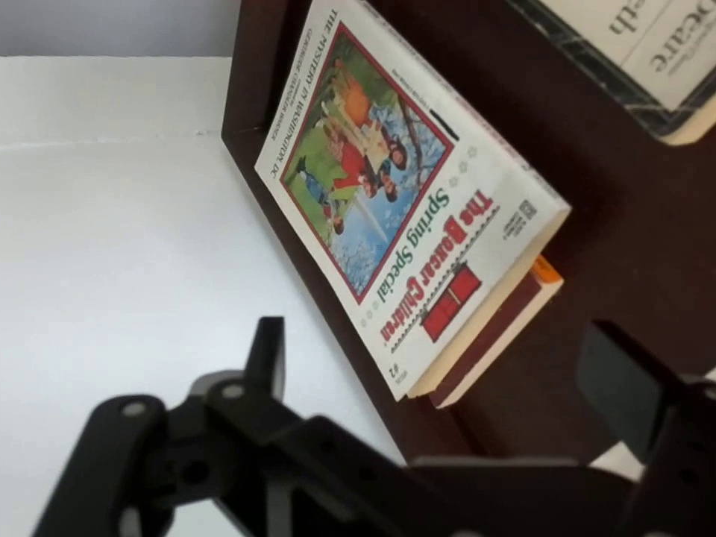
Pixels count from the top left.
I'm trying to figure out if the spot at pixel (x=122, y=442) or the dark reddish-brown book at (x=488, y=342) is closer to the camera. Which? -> the spot at pixel (x=122, y=442)
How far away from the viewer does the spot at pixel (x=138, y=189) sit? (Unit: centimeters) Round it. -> about 43 cm
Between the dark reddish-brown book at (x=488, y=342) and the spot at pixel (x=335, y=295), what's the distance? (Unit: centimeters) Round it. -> about 11 cm
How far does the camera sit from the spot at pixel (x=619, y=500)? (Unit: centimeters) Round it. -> about 9 cm
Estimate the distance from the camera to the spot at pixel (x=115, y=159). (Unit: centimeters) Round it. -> about 44 cm
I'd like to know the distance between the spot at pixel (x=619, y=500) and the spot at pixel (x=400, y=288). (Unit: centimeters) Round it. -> about 19 cm
